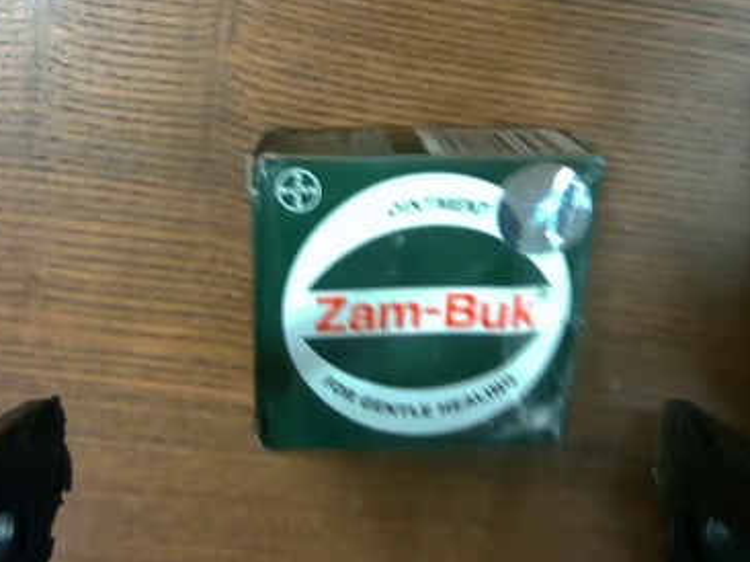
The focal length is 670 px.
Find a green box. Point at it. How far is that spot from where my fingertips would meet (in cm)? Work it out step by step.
Where the fingertips would meet: pixel (356, 434), depth ≈ 9.5 cm
Green box: pixel (425, 224), depth ≈ 12.1 cm
Ahead = object depth − fingertip depth = 12.1 − 9.5 = 2.6 cm
Right of the fingertips ≈ 1.2 cm
Down from the fingertips ≈ -2.9 cm
Distance = √(ahead² + right² + down²) = √(2.6² + 1.2² + (-2.9)²) = 4.1 cm
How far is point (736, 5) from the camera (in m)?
0.14
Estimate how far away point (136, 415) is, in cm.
16.3
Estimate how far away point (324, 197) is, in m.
0.12
